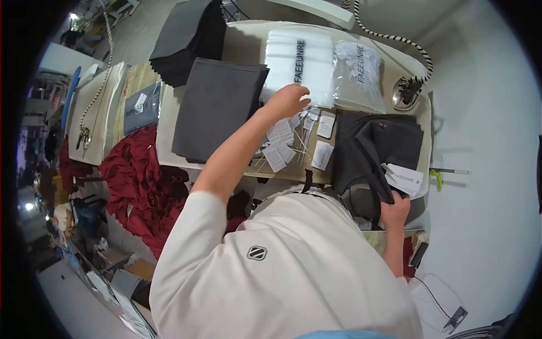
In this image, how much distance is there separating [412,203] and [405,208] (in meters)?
1.385

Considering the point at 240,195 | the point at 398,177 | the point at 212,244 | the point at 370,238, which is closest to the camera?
the point at 212,244

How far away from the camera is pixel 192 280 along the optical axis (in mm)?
171

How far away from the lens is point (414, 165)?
14.35 inches

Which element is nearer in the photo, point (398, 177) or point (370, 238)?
point (398, 177)

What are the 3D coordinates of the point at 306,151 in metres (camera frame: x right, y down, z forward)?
(0.088, -0.090, 0.691)

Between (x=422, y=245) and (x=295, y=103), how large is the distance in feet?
3.637

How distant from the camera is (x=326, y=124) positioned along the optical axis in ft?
2.217

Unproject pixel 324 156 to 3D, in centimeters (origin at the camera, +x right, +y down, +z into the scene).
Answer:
(16.1, -7.0, 68.6)

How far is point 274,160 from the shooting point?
0.684 meters

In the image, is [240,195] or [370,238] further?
[240,195]

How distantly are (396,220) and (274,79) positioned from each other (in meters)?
0.652

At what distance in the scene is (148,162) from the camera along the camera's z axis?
26.71 inches

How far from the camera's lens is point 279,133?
0.643 m

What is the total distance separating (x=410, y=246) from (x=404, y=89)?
0.897 metres

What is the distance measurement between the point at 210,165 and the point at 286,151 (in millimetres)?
379

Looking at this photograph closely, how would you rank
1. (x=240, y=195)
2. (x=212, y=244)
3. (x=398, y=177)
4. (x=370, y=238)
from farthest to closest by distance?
(x=240, y=195) > (x=370, y=238) > (x=398, y=177) > (x=212, y=244)

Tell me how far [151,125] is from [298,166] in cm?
82.1

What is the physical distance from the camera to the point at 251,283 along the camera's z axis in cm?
17.6

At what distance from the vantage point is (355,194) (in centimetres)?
151.5

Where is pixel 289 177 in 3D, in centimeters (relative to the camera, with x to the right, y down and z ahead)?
(1.8, 1.5, 70.1)

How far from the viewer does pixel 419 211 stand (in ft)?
4.403
